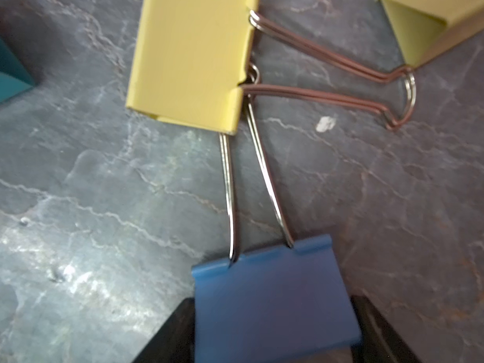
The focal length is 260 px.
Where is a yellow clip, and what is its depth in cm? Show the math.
Location: (193, 34)
Edge pixels: (139, 21), (251, 40)
Apparent span = √((251 - 139)² + (40 - 21)²) = 114 px
Actual span ≈ 3.4 cm
Depth = focal length × actual span / apparent span = 260 × 3.4 / 114 = 7.8 cm
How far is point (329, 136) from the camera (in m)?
0.103
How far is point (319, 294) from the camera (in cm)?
8.8
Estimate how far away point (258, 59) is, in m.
0.102
